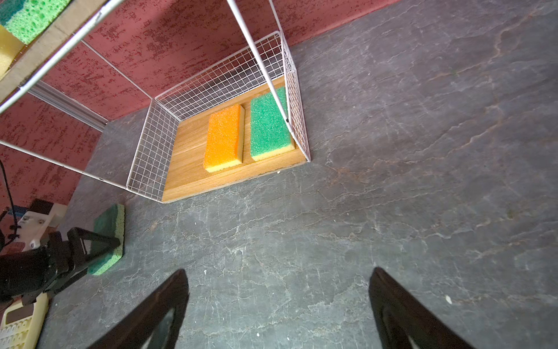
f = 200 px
[request] A vertical line starts at the photo's centre and slides sideways. To reach a side edge without ever crossing the bottom board at (x=190, y=181), which way should it slide, left or right?
[1] left [2] right
[reply] 2
[request] To slide the bottom board at (x=190, y=181) to the nearest side edge of the photo, which way should it move, left or right?
[1] right [2] left
[reply] 2
